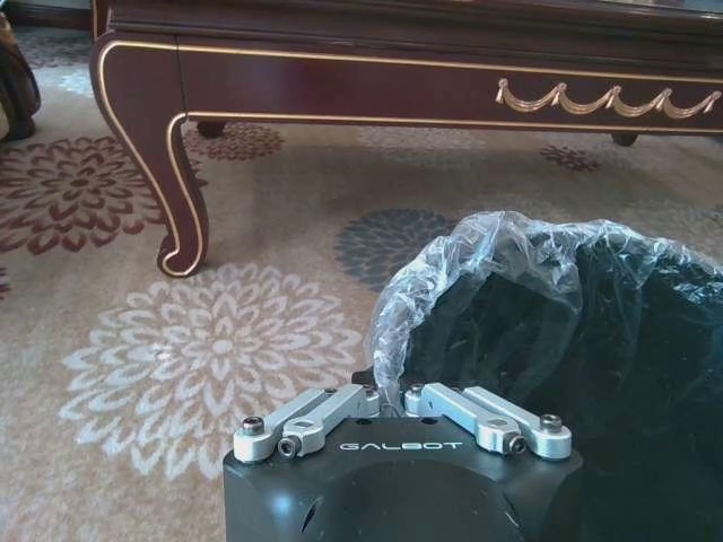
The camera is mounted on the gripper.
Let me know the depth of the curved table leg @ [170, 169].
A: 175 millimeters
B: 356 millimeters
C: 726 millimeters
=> C: 726 millimeters
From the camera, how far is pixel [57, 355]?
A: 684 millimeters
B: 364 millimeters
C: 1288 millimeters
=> A: 684 millimeters
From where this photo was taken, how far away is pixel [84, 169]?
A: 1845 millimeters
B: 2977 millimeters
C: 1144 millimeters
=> C: 1144 millimeters
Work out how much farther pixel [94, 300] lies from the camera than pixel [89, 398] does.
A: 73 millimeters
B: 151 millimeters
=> B: 151 millimeters
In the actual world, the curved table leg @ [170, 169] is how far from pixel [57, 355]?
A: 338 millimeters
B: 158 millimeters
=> A: 338 millimeters
